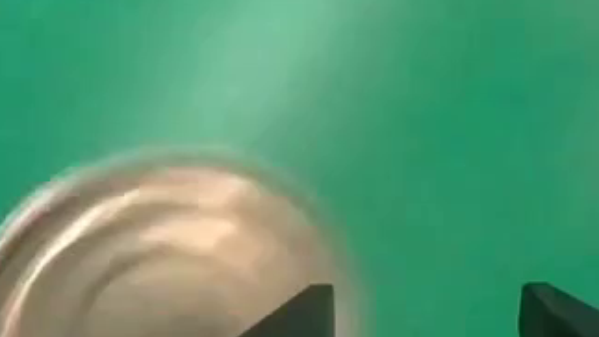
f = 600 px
Is the surface at column 596, row 232 less than 0.1 m from the camera? Yes or no? No
Under 0.4 m from the camera, the surface at column 488, row 241? Yes or no? Yes
What's the distance to the surface at column 221, row 12 from the camera position in m? Answer in a sentence. I'd say 0.180 m.
Using depth, how far is the surface at column 488, row 241 from the surface at column 596, row 232 in m? Tell me briefly. roughly 0.055 m
Need depth of the surface at column 156, row 154 from the camera. I need it in m. Tell me briefly. Roughly 0.168 m from the viewpoint.
